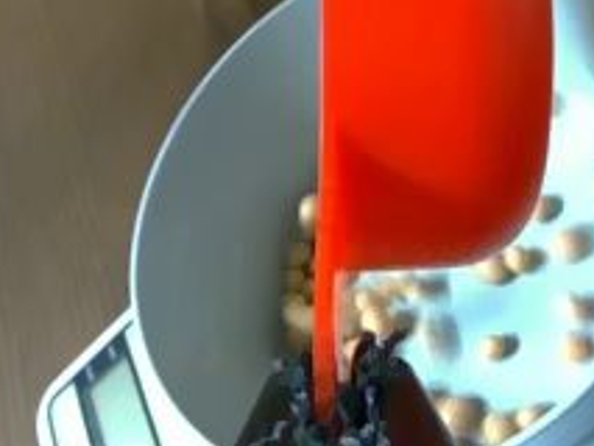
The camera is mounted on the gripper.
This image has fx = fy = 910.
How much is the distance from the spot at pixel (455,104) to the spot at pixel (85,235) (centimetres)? roughly 26 centimetres
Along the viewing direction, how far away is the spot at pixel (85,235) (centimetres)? Around 35 centimetres.
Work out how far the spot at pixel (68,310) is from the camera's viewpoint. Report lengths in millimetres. Depth: 336 millimetres.
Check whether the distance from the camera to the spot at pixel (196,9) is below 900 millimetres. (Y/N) Y
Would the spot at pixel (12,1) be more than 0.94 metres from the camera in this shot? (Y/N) N
